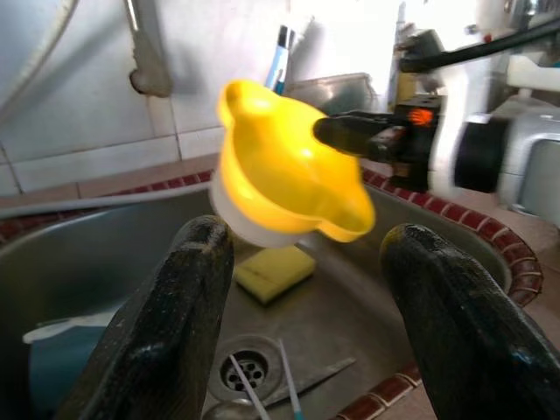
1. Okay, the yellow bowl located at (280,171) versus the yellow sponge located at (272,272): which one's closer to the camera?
The yellow bowl, I think.
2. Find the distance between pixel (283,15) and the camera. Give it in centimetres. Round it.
Approximately 50 cm.
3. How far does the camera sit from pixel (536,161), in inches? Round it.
It's roughly 6 in from the lens.
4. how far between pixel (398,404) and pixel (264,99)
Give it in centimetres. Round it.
Straight line: 22 cm.
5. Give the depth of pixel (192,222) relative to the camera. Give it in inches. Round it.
The depth is 4 in.
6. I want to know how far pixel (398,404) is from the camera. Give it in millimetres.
It's 163 mm away.
